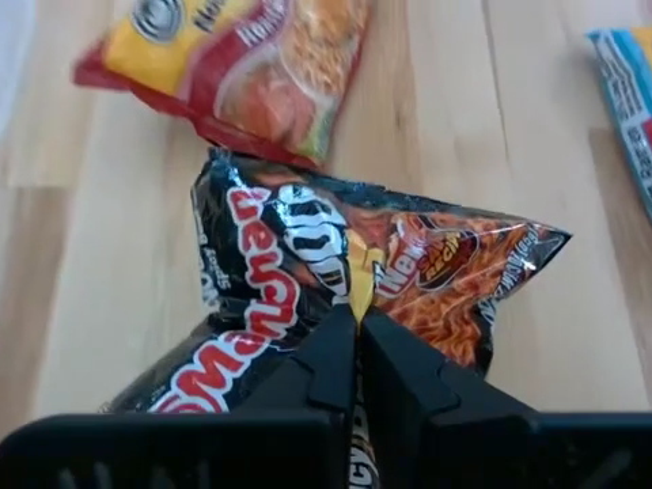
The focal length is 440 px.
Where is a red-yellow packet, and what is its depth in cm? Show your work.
Location: (238, 65)
Edges: (111, 29), (346, 86)
Span in pixels = sqrt((346 - 111)^2 + (86 - 29)^2) = 242 px
Physical span: about 11.1 cm
Distance = focal length * physical span / span in pixels = 440 * 11.1 / 242 = 20.2 cm
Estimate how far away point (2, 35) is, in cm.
25.5
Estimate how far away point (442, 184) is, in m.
0.218
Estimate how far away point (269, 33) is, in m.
0.204
